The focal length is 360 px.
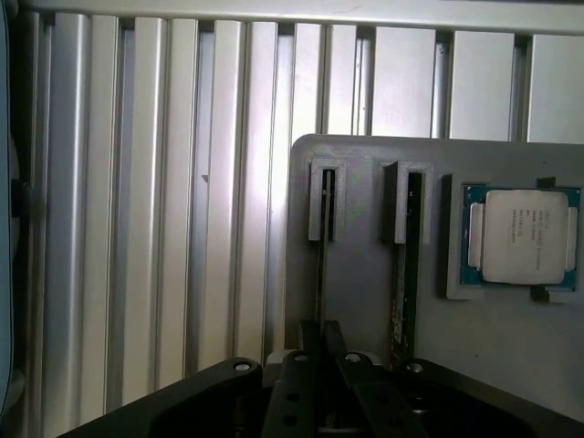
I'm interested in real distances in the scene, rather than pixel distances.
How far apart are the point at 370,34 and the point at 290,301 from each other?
140mm

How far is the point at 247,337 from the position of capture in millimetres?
183

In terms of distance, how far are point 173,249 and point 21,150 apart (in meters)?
0.092

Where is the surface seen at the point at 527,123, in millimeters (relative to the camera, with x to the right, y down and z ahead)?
(119, -50, 179)

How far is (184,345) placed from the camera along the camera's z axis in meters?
0.183

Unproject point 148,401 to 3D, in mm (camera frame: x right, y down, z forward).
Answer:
(-33, 42, 83)

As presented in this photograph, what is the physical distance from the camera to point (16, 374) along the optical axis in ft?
0.536

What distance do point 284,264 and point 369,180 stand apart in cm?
5.9

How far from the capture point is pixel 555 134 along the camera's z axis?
179 mm

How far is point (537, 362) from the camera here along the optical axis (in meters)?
0.175

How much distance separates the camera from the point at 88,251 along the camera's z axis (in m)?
0.182

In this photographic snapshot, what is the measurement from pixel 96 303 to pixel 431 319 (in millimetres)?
168

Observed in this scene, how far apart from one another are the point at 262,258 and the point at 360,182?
0.203 feet

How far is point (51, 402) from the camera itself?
183 millimetres

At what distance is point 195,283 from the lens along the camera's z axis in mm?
185

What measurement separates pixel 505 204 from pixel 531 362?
0.269ft

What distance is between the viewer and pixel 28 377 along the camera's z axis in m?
0.183

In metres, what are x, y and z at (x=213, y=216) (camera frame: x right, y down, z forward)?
(-0.040, -0.003, 0.182)
